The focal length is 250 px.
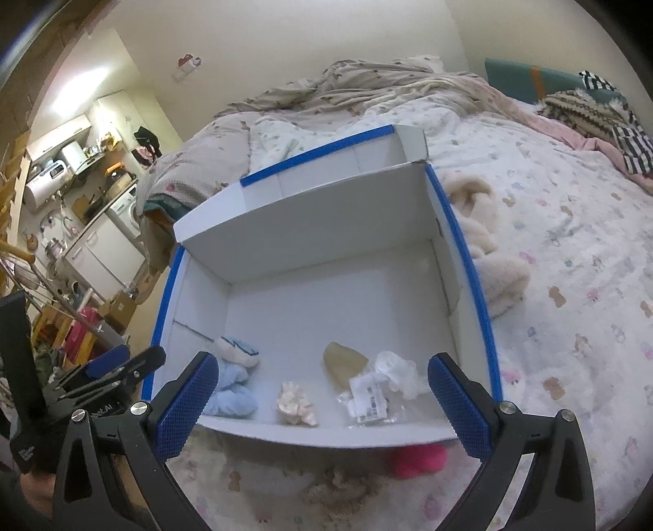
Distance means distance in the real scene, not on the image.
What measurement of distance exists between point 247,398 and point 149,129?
3.79 meters

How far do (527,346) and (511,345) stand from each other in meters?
0.02

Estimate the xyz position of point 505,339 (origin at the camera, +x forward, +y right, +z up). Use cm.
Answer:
(21.9, 19.7, -6.1)

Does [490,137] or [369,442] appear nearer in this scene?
[369,442]

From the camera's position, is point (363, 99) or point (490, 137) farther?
point (363, 99)

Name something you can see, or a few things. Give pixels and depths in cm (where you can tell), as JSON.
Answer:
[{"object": "bed", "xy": [571, 253]}, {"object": "fluffy toy", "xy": [485, 249], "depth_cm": 24.7}, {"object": "tagged plastic packet", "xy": [369, 398], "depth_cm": 23.1}]

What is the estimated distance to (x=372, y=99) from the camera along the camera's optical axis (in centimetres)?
92.3

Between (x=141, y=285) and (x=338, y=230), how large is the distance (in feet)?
8.23

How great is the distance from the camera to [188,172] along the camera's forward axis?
1.833ft

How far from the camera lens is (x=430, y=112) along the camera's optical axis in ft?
2.16

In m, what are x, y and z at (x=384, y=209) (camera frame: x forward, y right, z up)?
(0.264, 0.065, 0.081)

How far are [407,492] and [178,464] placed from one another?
309 millimetres

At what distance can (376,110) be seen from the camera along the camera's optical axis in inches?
34.25

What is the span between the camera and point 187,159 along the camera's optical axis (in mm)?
586

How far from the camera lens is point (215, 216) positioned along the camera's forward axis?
0.40 m

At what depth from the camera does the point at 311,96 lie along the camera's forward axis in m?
1.15

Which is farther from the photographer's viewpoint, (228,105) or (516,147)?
(228,105)

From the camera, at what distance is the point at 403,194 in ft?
0.80
